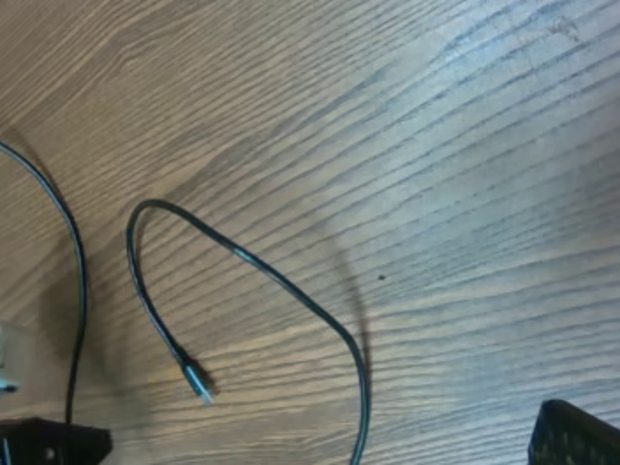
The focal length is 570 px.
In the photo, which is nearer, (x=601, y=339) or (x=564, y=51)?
(x=564, y=51)

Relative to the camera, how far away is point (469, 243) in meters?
0.31

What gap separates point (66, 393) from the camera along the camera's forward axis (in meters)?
0.47

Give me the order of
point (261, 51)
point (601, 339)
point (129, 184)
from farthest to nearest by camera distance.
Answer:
1. point (129, 184)
2. point (261, 51)
3. point (601, 339)

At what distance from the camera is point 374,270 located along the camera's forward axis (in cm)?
33.6

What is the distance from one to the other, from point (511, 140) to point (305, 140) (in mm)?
110

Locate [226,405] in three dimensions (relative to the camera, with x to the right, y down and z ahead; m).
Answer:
(-0.060, 0.122, 0.403)

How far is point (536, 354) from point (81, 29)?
34.7 centimetres

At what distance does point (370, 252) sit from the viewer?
33.4 centimetres

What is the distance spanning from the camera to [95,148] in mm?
394

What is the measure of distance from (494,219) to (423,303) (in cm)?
6.2

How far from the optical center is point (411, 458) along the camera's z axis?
1.169 feet

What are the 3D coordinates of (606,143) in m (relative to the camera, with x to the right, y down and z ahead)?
(0.137, -0.042, 0.278)

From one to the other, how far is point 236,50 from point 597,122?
195 millimetres

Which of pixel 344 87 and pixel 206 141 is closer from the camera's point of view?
pixel 344 87

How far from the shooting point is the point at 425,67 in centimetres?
29.9

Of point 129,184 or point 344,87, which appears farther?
point 129,184

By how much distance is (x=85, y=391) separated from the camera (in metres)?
0.46

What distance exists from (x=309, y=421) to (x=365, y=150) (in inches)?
7.15

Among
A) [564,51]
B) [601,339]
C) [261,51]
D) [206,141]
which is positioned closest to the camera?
[564,51]

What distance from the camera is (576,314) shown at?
0.30 metres

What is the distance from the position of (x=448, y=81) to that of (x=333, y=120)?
6.4cm

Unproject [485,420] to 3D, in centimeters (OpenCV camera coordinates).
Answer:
(9.7, 10.5, 33.3)
